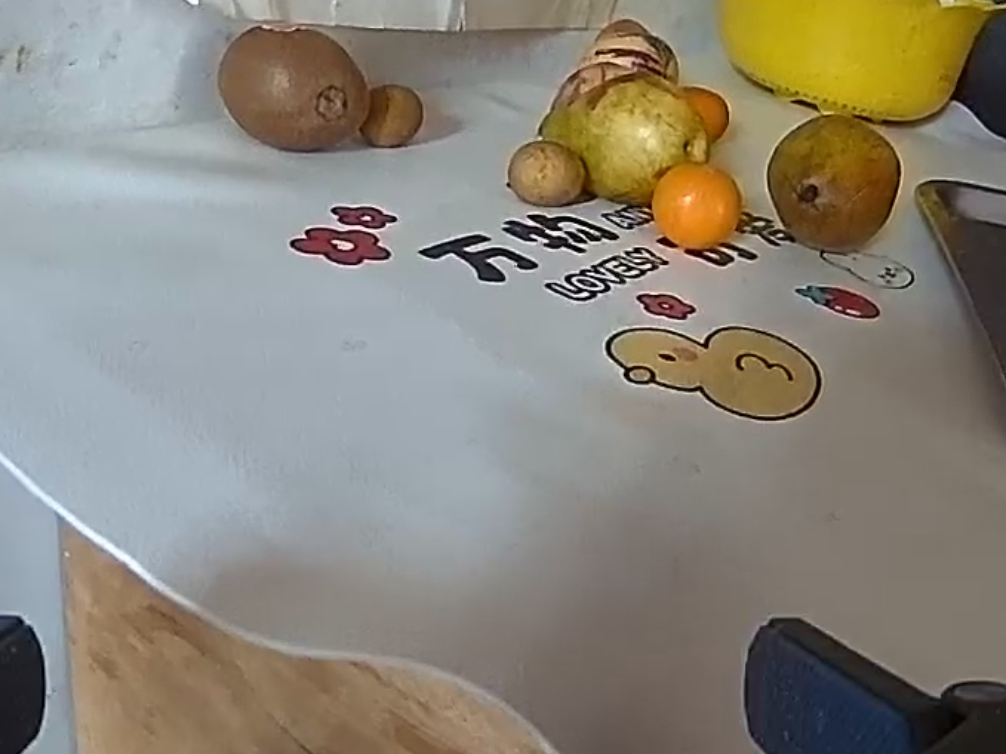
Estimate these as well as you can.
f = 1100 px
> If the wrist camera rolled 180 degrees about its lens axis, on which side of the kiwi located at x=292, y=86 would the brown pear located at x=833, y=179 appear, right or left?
left
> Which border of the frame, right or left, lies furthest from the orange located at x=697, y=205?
left
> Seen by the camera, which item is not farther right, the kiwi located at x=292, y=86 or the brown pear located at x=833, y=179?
the kiwi
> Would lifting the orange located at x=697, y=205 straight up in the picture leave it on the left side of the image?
no
